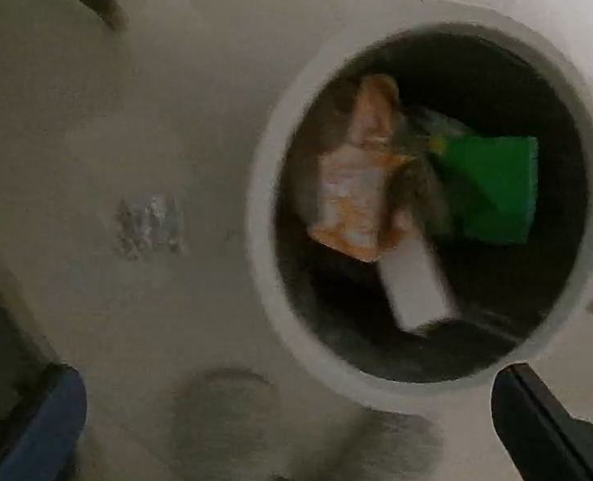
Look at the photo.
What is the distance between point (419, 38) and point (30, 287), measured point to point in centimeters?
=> 48.3 cm.
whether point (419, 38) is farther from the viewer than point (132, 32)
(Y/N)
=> N.
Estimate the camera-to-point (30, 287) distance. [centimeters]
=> 52.1 cm.
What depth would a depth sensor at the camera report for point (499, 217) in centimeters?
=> 35.3 cm.
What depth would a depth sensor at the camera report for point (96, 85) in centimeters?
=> 48.6 cm.
